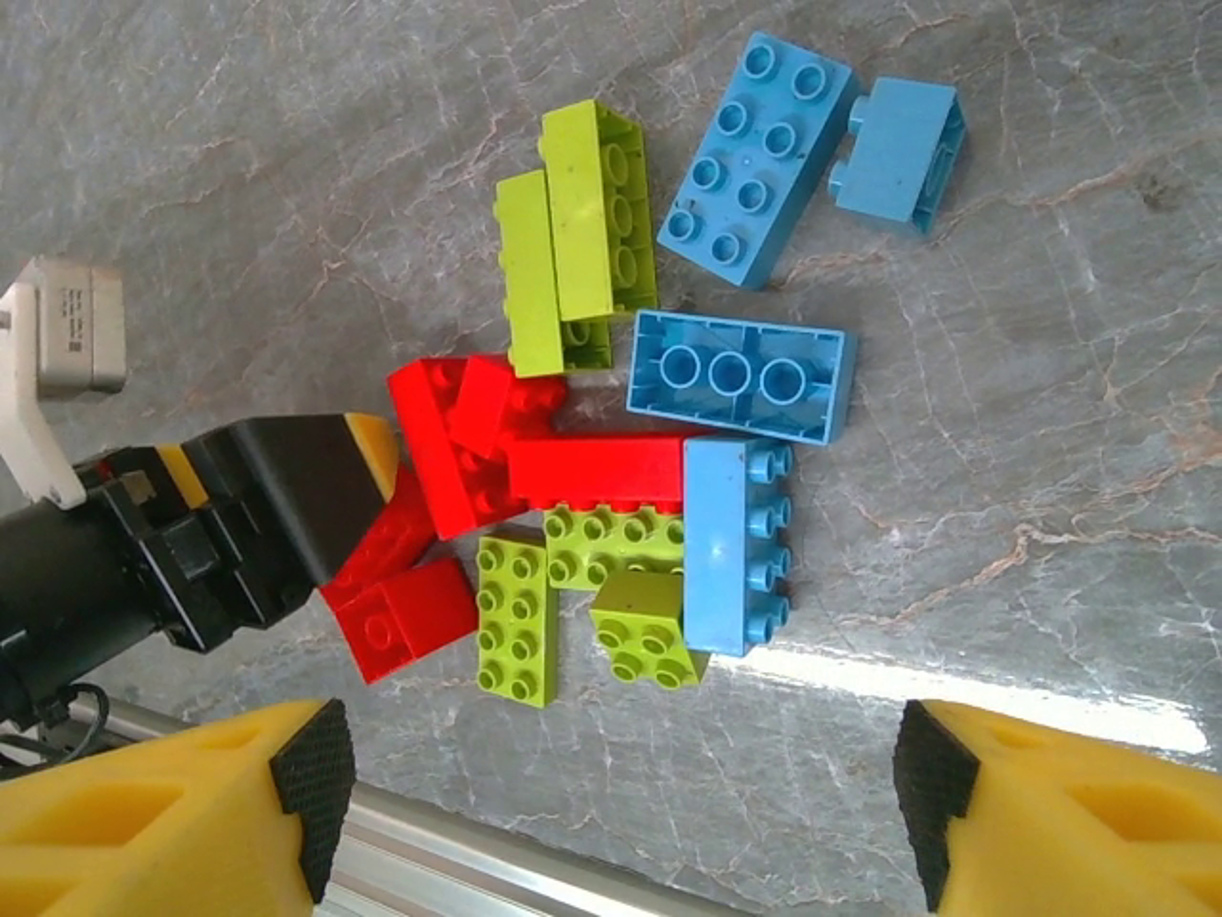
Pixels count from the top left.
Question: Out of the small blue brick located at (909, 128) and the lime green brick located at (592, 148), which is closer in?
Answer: the small blue brick

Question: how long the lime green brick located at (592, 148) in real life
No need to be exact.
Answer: 6 cm

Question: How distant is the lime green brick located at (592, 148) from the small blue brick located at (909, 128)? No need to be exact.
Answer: 9 cm

